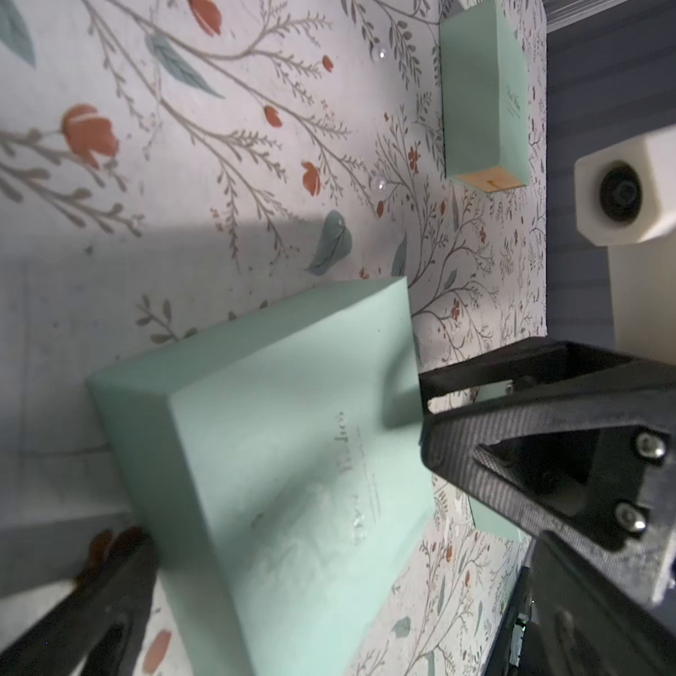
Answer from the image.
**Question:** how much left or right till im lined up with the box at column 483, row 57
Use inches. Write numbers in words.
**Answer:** right three inches

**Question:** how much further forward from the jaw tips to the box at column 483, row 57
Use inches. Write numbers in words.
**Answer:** nine inches

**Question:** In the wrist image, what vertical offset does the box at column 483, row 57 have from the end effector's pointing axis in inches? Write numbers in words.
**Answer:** up five inches

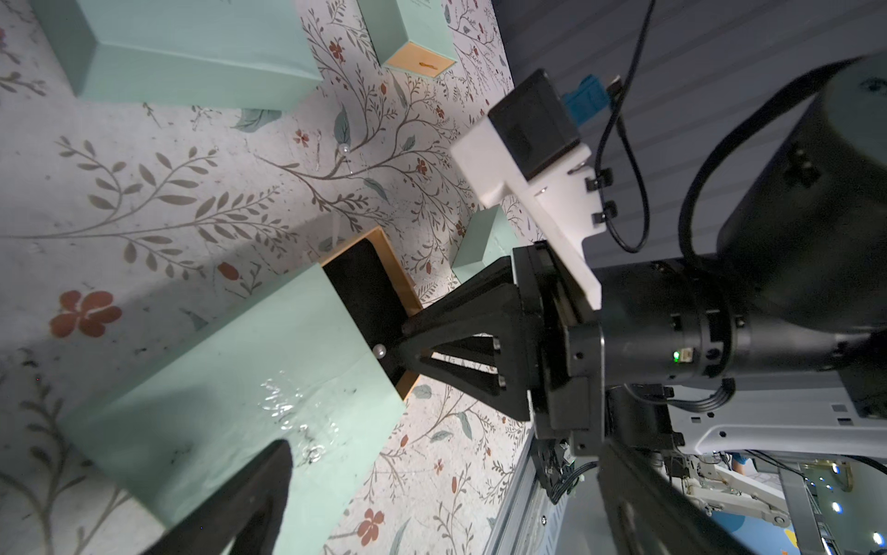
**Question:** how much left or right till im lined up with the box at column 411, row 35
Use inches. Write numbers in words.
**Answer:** left one inch

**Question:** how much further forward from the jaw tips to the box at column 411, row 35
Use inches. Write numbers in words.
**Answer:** ten inches

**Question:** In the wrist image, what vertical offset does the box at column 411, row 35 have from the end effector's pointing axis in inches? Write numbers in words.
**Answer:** up five inches

